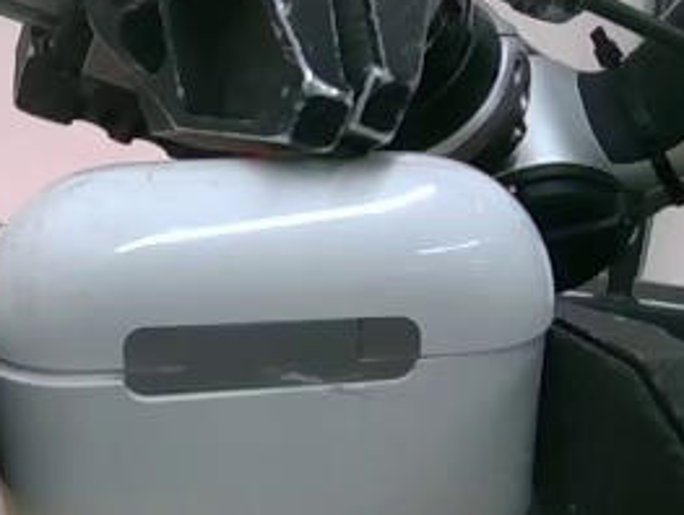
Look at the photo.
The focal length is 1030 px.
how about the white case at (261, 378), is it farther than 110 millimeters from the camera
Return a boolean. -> False
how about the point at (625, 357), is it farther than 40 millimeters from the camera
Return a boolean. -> True
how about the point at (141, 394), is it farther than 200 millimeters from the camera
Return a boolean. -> False
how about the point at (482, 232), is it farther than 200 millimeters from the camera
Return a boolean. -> False
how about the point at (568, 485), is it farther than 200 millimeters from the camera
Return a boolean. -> False
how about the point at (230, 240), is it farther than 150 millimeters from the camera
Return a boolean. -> False
